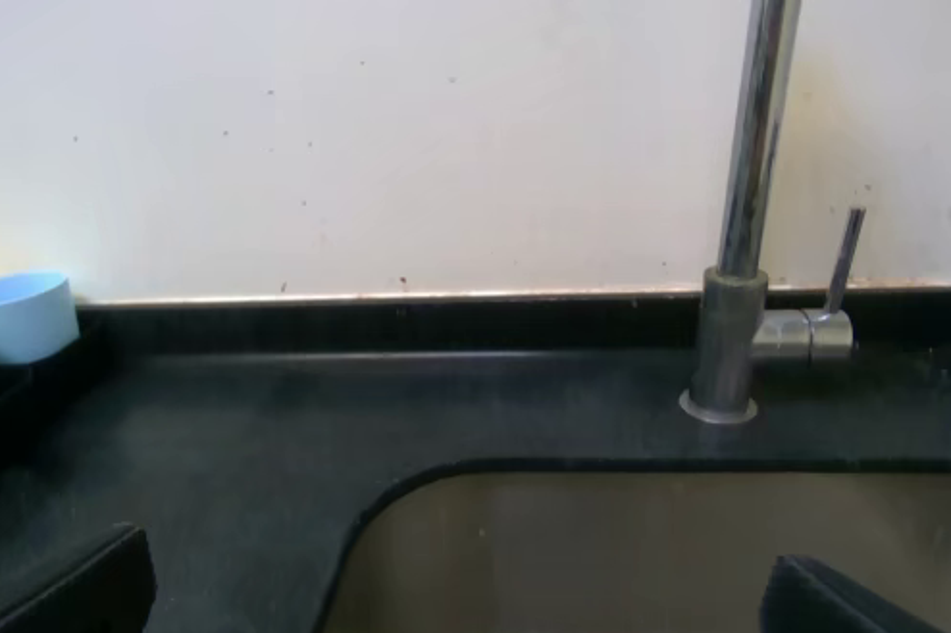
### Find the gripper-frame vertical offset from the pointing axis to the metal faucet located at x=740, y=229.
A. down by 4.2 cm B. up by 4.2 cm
A

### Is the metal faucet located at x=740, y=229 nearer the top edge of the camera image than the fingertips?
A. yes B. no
A

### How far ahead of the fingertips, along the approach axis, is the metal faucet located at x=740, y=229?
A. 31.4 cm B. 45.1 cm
A

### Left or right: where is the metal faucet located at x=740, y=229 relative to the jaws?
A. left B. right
B

